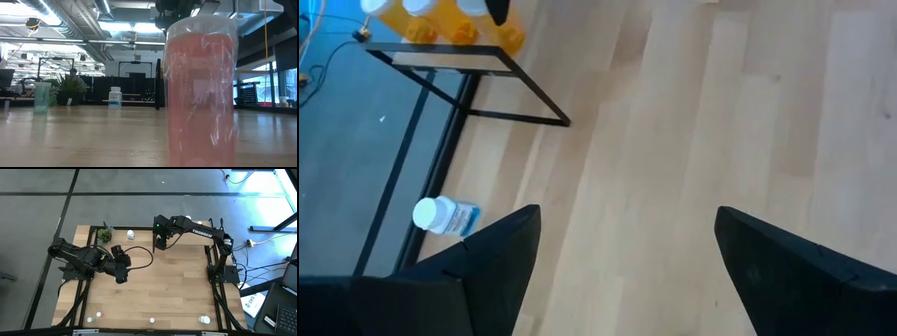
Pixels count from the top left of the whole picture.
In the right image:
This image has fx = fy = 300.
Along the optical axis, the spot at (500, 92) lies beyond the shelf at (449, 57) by 18 centimetres.
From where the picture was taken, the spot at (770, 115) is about 38 centimetres away.
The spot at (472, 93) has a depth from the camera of 53 centimetres.
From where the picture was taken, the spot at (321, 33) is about 238 centimetres away.
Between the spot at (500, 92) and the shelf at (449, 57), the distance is 18 centimetres.
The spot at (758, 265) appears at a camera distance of 8 centimetres.
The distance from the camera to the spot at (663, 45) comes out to 45 centimetres.
